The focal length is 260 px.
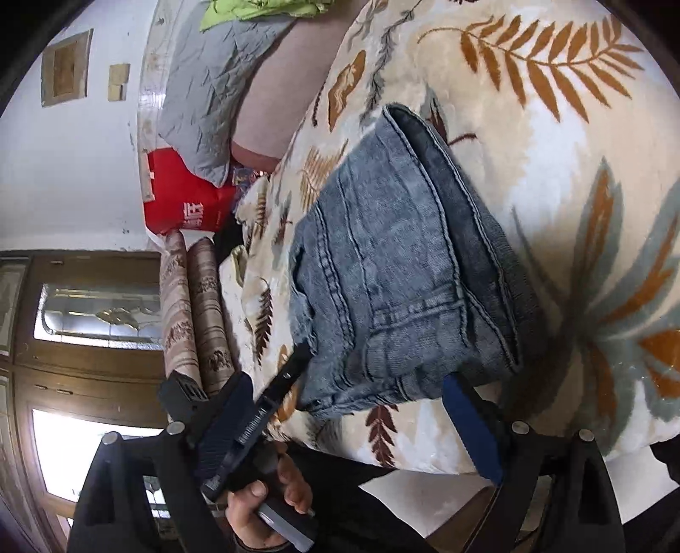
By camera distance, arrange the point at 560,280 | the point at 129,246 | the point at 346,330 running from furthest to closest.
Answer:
the point at 129,246 > the point at 346,330 > the point at 560,280

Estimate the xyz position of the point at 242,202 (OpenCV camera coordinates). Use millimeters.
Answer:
(-331, -310, 756)

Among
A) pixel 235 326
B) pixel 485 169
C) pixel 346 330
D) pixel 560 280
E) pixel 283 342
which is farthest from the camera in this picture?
pixel 235 326

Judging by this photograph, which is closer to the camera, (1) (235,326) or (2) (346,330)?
(2) (346,330)

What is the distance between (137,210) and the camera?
3.076 feet

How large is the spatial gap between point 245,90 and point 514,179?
0.650 metres

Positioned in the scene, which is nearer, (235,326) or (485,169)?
(485,169)

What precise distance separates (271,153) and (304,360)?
62.7cm

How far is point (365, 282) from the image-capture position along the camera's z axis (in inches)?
6.90

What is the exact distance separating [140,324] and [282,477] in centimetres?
131.5

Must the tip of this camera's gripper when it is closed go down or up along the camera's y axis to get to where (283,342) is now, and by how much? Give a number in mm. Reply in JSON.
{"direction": "down", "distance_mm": 42}

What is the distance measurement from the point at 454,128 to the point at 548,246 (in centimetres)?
10.8

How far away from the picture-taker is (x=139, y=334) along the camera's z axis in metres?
1.019

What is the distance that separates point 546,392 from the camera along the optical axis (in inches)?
3.81

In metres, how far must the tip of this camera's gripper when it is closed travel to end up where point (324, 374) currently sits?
0.076

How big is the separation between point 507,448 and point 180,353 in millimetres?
760

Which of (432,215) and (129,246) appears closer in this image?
(432,215)

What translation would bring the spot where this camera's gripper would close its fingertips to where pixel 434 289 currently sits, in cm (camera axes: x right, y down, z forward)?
(4.7, -4.1, 0.6)

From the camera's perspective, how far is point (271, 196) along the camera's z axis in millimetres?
634

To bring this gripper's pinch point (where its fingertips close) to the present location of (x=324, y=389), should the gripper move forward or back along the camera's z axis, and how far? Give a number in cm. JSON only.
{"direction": "forward", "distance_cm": 6.9}

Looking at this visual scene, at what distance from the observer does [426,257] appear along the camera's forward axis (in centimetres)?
14.0

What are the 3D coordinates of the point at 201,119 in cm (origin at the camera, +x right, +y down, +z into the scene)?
(-37.5, -46.5, 48.2)

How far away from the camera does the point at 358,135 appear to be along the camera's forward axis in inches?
10.70

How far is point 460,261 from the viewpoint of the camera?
128 mm

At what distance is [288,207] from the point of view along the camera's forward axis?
1.603ft

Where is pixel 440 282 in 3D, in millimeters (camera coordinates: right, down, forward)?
(50, -8, 133)

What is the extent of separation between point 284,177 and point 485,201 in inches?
20.43
